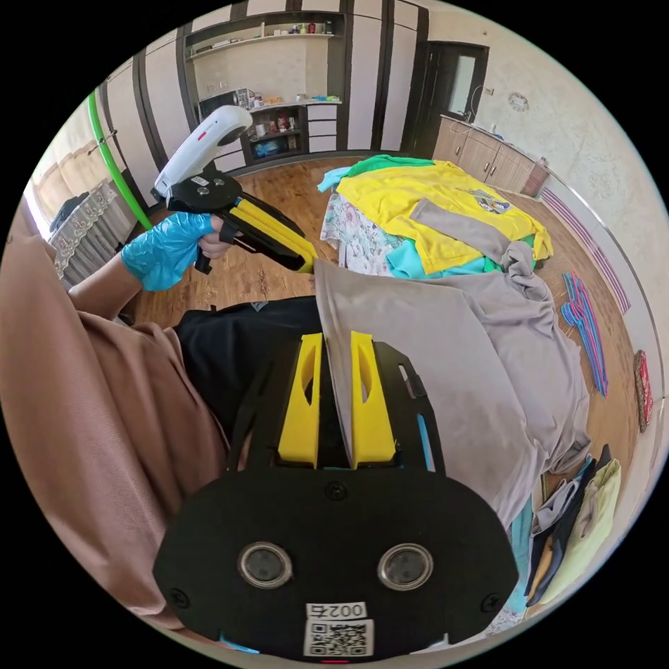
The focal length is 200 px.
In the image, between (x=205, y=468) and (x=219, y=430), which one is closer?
(x=205, y=468)

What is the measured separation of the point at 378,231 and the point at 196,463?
0.61 m

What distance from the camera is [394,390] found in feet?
0.26

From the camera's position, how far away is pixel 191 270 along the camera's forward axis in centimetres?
120.1

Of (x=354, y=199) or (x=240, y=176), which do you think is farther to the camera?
(x=240, y=176)

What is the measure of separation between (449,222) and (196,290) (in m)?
1.41

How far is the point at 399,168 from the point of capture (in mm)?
562

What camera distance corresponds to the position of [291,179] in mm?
1830

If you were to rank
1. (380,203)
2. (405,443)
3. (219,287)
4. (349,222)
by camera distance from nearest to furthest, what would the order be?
(405,443), (380,203), (349,222), (219,287)

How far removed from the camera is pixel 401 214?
452mm

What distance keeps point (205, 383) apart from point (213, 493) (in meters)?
0.16

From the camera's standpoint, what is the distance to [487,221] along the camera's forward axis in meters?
0.42

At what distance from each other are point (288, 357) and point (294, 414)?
0.102 feet

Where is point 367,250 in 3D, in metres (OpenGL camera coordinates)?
(0.110, 0.280, -0.622)

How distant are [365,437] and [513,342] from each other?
1.401 ft

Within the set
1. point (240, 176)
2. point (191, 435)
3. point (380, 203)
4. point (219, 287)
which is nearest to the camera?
point (191, 435)

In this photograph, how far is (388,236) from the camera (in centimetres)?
46.7

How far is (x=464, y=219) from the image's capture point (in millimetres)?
418

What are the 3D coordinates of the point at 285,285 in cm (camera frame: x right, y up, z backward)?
(-29.0, 28.6, -112.1)

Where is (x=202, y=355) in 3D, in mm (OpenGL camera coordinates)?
(-138, -22, -179)

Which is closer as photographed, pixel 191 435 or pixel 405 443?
pixel 405 443

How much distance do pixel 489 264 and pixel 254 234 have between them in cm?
50.5

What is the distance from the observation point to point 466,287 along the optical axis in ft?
1.11
